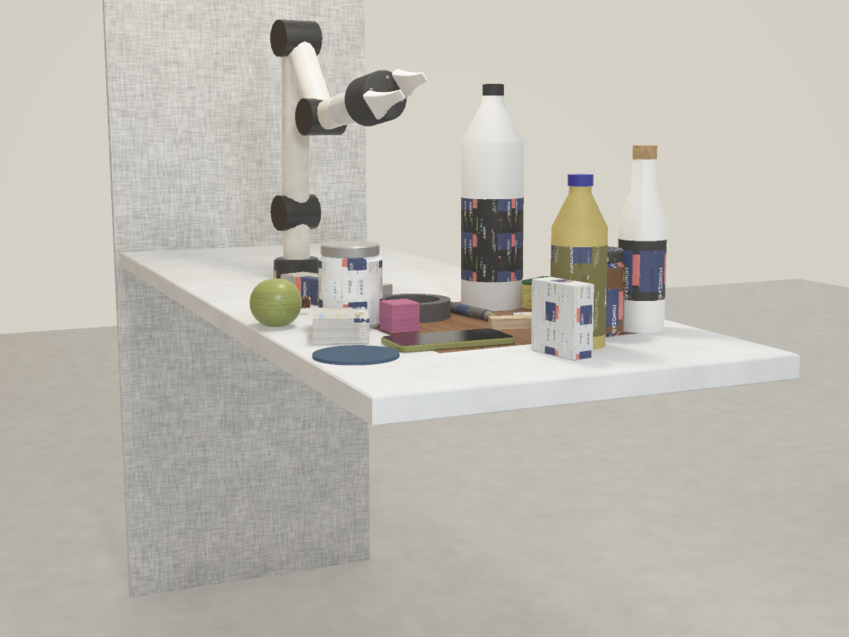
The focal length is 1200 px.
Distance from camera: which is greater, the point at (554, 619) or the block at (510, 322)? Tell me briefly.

The point at (554, 619) is more distant.

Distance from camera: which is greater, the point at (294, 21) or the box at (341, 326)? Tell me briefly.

The point at (294, 21) is more distant.

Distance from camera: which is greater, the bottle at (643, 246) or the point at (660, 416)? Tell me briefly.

The point at (660, 416) is more distant.

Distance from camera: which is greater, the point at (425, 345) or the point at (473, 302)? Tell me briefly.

The point at (473, 302) is more distant.

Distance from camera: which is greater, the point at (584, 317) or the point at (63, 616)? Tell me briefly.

The point at (63, 616) is more distant.

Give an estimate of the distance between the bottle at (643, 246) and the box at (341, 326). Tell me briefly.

Estimated: 1.3 feet.

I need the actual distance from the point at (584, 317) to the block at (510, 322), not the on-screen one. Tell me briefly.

About 0.7 feet apart.

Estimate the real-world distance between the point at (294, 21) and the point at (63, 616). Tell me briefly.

Just about 4.3 feet.

